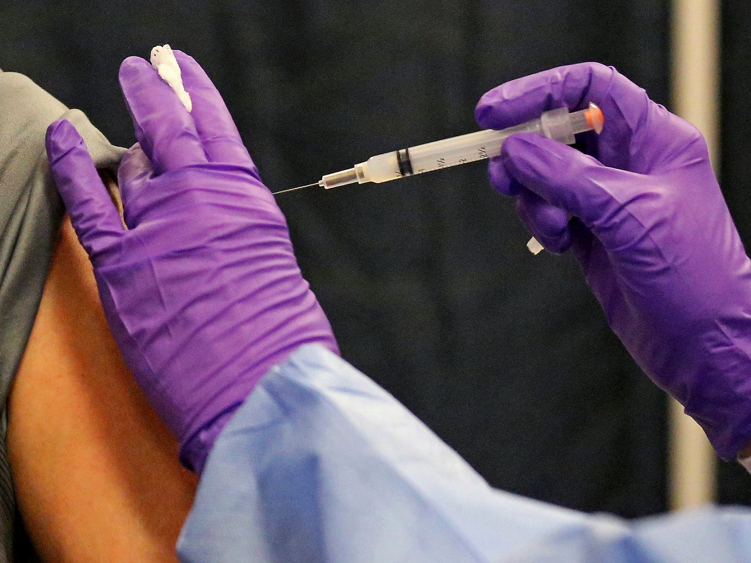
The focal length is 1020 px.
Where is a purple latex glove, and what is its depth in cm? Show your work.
Location: (188, 255)
Edges: (133, 57), (200, 471)
Size in pixels = sqrt((200 - 133)**2 + (471 - 57)**2) = 419 px
Real size ~ 15.9 cm
Distance from the camera = focal length * real size / size in pixels = 1020 * 15.9 / 419 = 38.7 cm
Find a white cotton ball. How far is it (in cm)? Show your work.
Location: (170, 72)
Edges: (156, 45), (191, 110)
Size in pixels = sqrt((191 - 156)**2 + (110 - 45)**2) = 74 px
Real size ~ 3.0 cm
Distance from the camera = focal length * real size / size in pixels = 1020 * 3.0 / 74 = 41.4 cm
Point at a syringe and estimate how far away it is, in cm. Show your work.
Location: (461, 149)
Edges: (276, 191), (601, 115)
Size in pixels = sqrt((601 - 276)**2 + (191 - 115)**2) = 334 px
Real size ~ 14.2 cm
Distance from the camera = focal length * real size / size in pixels = 1020 * 14.2 / 334 = 43.4 cm
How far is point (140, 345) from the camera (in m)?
0.382
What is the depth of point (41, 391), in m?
0.397
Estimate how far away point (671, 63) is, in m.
0.550
